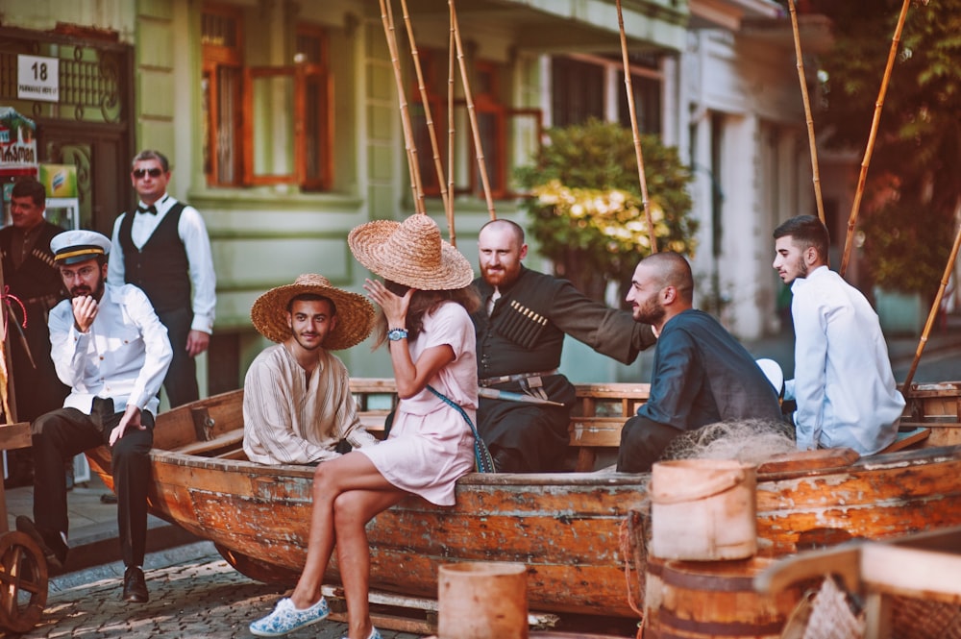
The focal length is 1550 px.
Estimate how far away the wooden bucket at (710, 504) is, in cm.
448.0
